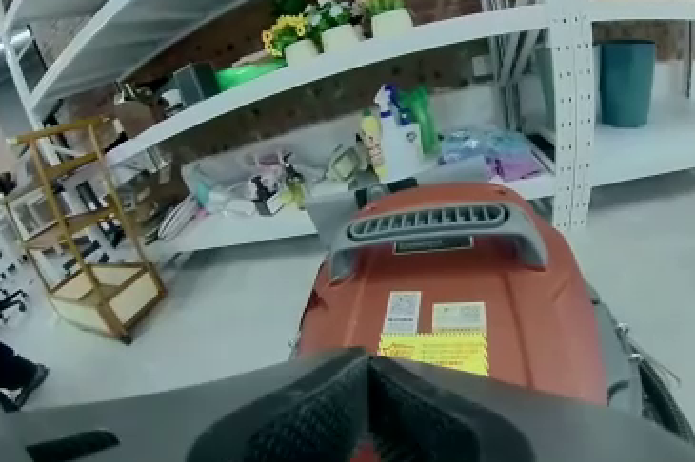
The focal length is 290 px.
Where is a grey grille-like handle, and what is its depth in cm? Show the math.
Position in the image: (433, 223)
Endpoints: (332, 246), (537, 233)
Apparent span = √((537 - 332)² + (246 - 233)²) = 205 px
Actual span ≈ 13.0 cm
Depth = focal length · actual span / apparent span = 290 · 13.0 / 205 = 18.4 cm
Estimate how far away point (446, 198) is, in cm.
25.3
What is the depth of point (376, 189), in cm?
37.8
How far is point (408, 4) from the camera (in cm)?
105.0
